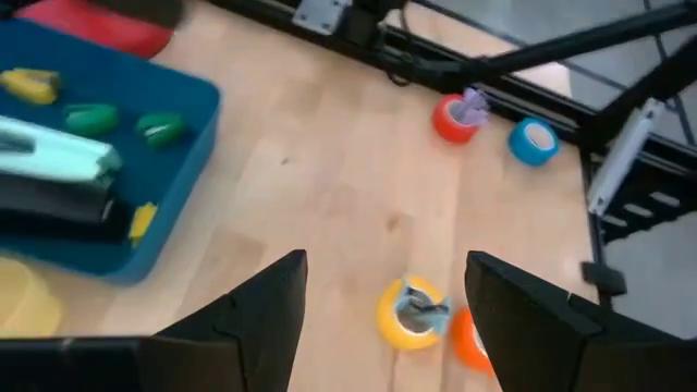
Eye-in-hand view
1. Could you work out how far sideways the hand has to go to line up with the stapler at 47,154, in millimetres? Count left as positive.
+259
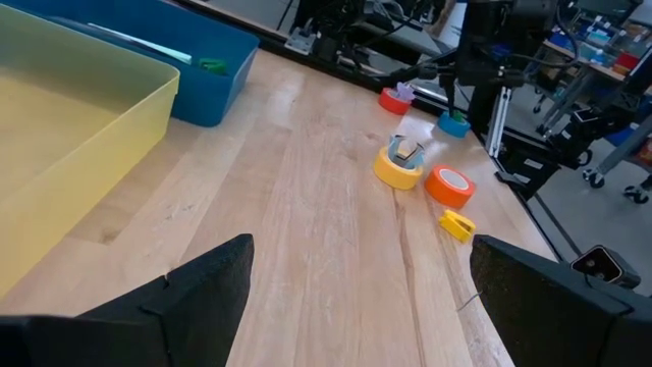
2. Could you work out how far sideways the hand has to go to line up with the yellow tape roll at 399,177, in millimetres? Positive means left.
-77
